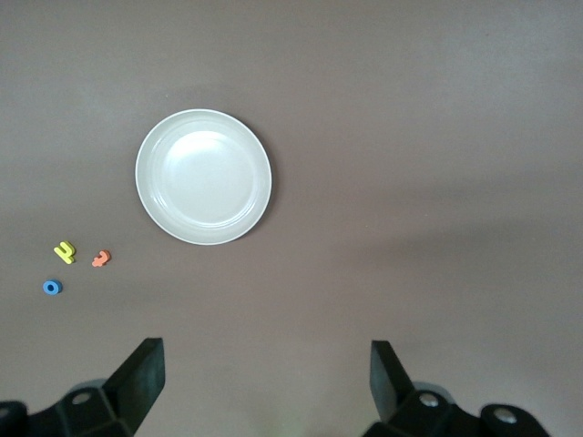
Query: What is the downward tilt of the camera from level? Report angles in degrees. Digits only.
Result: 76
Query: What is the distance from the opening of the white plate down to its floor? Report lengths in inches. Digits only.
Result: 0.8
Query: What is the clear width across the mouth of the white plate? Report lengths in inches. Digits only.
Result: 7.4
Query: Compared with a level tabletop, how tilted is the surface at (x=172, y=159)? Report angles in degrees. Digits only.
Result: 6
